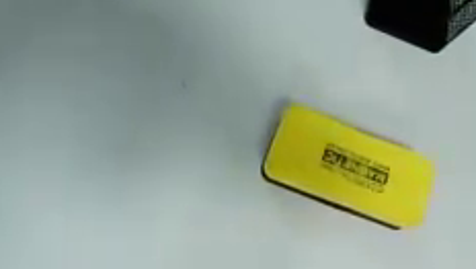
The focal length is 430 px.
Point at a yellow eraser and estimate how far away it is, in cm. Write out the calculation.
Location: (321, 159)
Edge pixels: (273, 138), (427, 200)
Size in the image = √((427 − 273)² + (200 − 138)²) = 166 px
Real size ≈ 10.9 cm
Distance = focal length × real size / size in the image = 430 × 10.9 / 166 = 28.2 cm
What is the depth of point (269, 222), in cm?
27.7
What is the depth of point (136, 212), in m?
0.258
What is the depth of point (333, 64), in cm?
31.7
